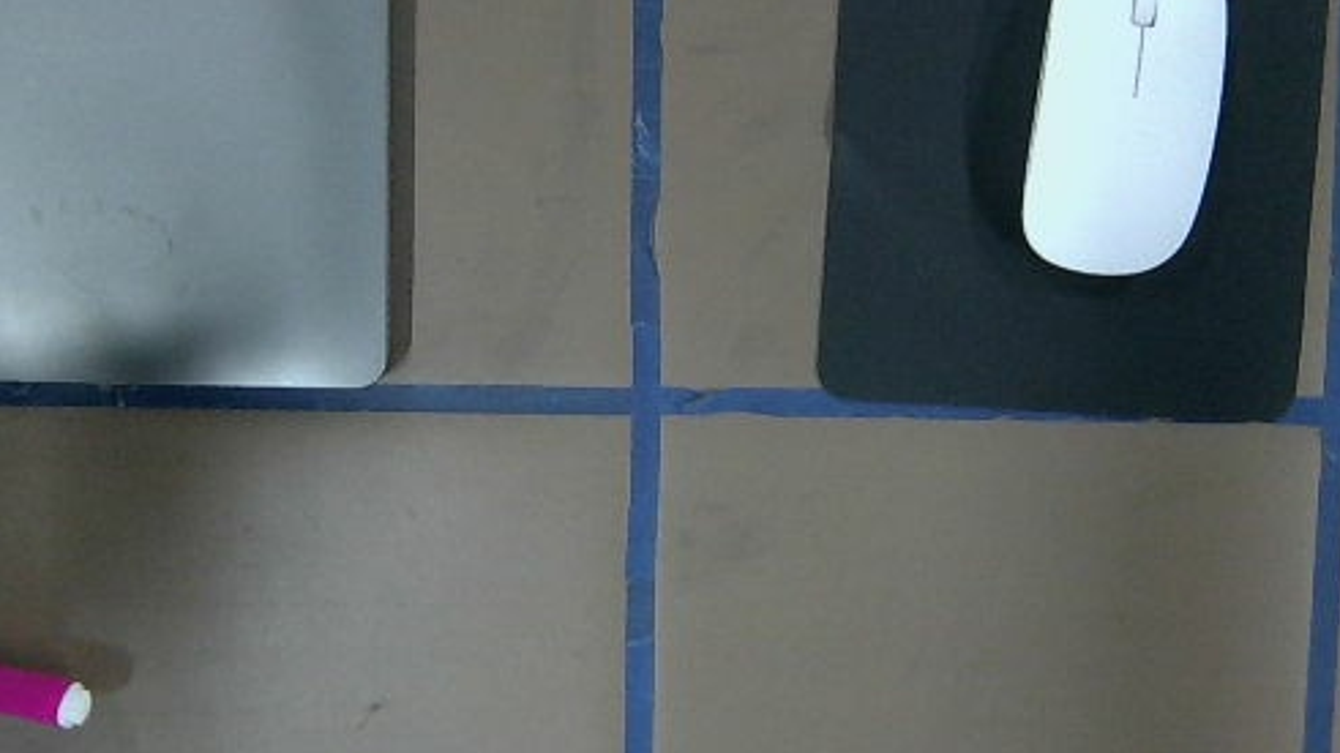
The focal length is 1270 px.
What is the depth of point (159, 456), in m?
0.444
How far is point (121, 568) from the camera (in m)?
0.447
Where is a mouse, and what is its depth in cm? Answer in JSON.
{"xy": [1128, 96], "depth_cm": 40.6}
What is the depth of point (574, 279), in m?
0.437
